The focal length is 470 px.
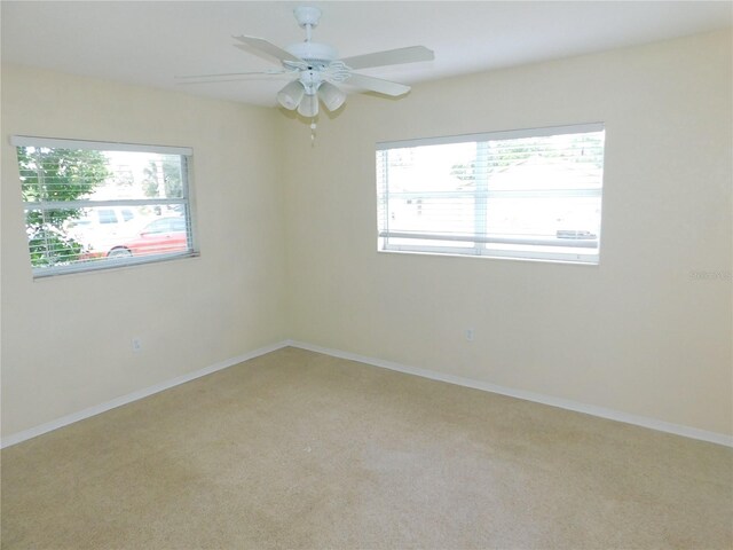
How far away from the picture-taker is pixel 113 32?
246 cm

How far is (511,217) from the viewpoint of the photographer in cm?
357

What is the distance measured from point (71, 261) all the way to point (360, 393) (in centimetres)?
236

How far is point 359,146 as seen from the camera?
165 inches

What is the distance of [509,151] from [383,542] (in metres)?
2.70

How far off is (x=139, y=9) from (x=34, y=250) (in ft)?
6.18

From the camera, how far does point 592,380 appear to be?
332cm

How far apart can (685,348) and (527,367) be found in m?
1.03

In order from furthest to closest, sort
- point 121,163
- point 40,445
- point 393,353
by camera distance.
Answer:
point 393,353, point 121,163, point 40,445

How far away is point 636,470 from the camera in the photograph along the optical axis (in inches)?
105

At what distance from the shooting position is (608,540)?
7.09ft

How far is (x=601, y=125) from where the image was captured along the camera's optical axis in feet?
10.0

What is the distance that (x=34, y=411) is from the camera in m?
3.20

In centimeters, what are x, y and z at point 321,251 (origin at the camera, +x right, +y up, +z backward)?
(-44, 23, -464)

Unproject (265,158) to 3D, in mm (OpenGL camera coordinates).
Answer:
(-992, 1138, -4625)

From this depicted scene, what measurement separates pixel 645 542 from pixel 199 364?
137 inches

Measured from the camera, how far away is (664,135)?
2863mm

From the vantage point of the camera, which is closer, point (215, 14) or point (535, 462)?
point (215, 14)

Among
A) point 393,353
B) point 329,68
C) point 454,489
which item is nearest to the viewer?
point 329,68

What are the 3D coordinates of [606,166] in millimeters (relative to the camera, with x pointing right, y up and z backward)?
(1563, 705, -3078)

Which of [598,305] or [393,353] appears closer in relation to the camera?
[598,305]

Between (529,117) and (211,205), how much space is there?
2.72 m

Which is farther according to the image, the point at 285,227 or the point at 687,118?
the point at 285,227
